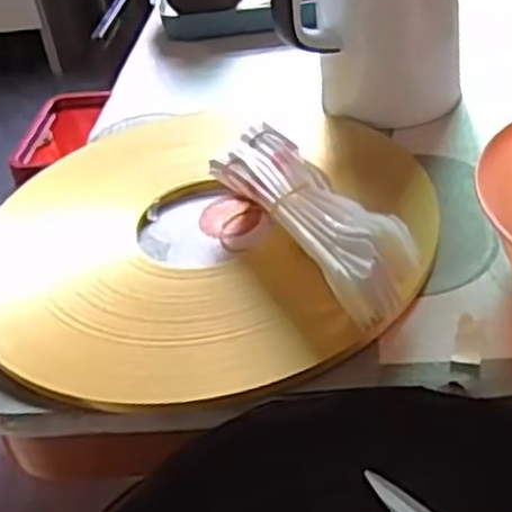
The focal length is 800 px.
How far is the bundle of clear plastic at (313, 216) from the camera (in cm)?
61.1
